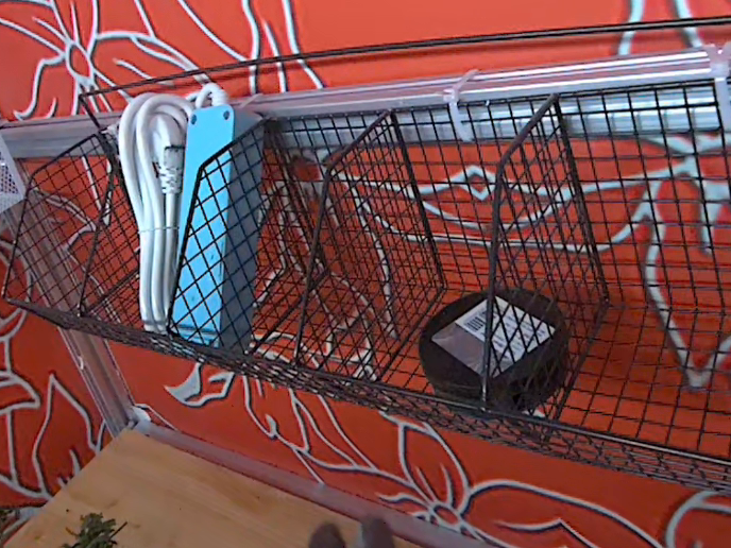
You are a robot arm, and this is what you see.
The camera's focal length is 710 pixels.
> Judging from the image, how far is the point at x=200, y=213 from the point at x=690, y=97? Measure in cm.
31.1cm or so.
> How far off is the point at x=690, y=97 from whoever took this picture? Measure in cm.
I'd say 34.0cm.
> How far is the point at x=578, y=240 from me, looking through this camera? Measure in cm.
About 46.3cm.
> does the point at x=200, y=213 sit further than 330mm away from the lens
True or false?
true
